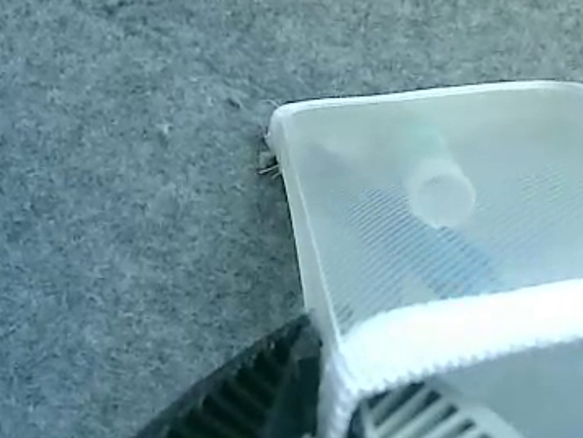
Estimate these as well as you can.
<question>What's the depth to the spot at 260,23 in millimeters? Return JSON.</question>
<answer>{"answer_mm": 303}</answer>
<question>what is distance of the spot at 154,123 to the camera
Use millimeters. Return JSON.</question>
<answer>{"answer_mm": 299}</answer>
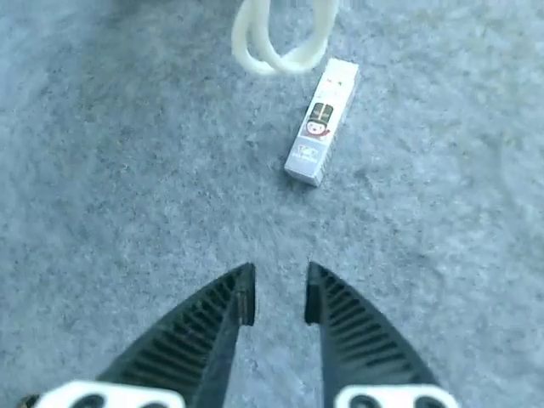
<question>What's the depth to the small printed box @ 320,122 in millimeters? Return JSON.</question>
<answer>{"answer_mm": 180}</answer>
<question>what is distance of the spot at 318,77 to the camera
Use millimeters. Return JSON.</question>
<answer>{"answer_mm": 200}</answer>
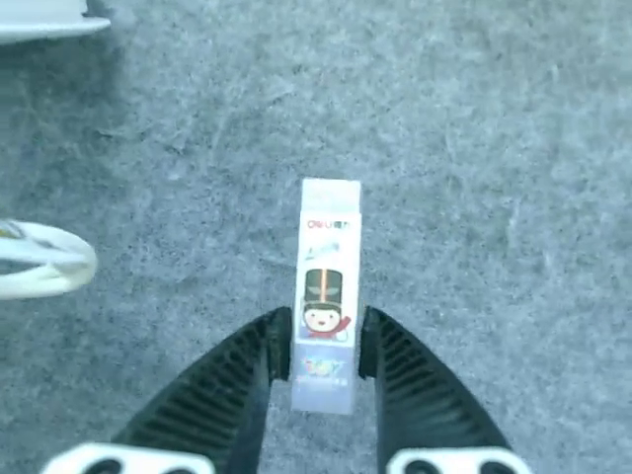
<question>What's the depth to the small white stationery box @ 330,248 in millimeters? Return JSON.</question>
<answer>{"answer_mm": 124}</answer>
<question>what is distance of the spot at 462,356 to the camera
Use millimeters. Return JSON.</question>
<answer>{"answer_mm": 172}</answer>
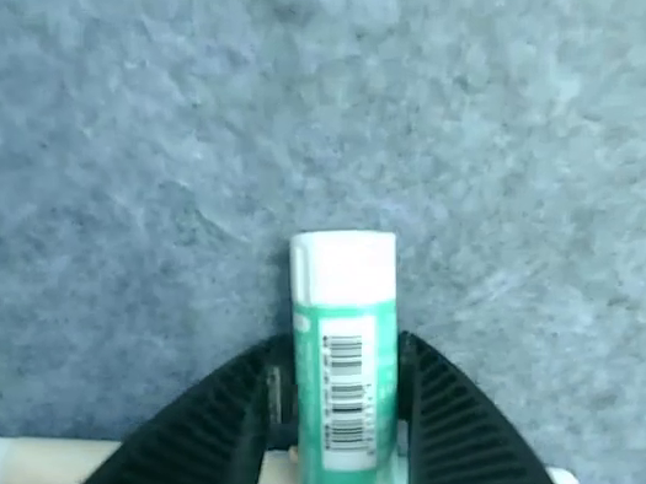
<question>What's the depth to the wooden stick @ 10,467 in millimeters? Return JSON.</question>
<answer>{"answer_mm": 120}</answer>
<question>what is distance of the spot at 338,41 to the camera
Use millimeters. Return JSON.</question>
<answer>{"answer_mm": 100}</answer>
